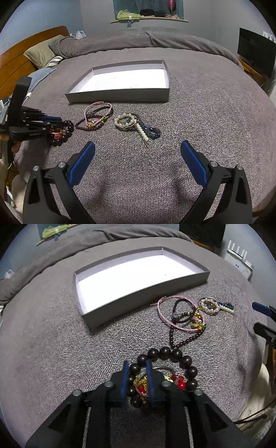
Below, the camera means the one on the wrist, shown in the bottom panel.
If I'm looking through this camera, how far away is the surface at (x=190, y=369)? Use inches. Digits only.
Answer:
4.3
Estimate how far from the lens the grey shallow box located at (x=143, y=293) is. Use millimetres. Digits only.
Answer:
141
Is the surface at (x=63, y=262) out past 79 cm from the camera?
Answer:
no
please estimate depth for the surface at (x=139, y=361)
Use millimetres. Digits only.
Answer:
122
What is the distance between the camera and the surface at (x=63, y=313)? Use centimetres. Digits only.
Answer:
17.3
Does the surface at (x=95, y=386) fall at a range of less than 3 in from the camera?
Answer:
no
